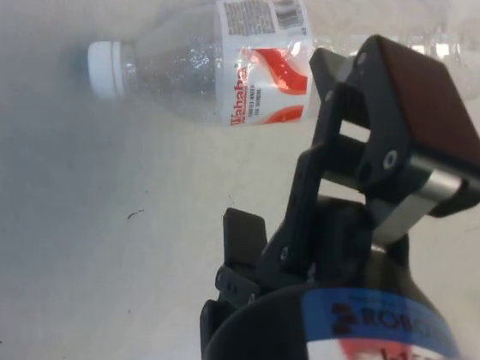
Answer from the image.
Q1. Moving leftward in the image from the bottle at (225,62), is the gripper heading away from or toward the white cap at (104,53)?
A1. Toward

Q2. If the image were wrongly displayed as its mirror image, which way would one look from the white cap at (104,53) to find the bottle at (225,62), left or right?
A2. Left

